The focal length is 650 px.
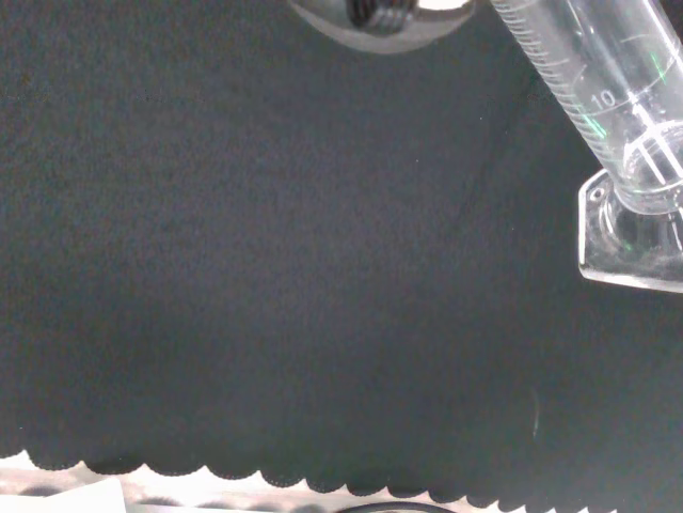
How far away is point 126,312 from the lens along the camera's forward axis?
34.6cm

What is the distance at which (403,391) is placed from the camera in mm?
433

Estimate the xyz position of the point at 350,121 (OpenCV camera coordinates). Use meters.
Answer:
(0.003, -0.068, 0.327)

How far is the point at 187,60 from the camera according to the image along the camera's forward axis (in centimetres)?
29.1

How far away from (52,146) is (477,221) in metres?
0.227

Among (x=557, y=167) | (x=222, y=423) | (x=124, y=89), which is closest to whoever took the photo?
(x=124, y=89)

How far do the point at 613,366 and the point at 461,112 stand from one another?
0.246 m

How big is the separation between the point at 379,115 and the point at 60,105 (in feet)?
0.485

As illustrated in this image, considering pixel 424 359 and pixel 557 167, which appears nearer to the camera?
pixel 557 167

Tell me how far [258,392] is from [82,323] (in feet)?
0.368

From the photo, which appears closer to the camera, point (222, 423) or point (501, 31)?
point (501, 31)

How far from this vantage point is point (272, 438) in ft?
1.378

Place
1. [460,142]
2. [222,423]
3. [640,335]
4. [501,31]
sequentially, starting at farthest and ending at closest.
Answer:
1. [640,335]
2. [222,423]
3. [460,142]
4. [501,31]

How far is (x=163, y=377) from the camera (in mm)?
373

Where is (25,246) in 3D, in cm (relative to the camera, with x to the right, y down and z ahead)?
(-15.2, -0.5, 31.2)

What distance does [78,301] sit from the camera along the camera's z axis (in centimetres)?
33.5

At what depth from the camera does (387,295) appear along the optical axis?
389 millimetres

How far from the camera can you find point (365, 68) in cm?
31.6

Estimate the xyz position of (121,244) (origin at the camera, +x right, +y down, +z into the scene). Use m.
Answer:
(-0.111, -0.007, 0.326)

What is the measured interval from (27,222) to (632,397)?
435mm

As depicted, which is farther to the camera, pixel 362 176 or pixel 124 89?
pixel 362 176

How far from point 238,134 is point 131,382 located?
156 mm

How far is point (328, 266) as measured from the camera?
36.7cm
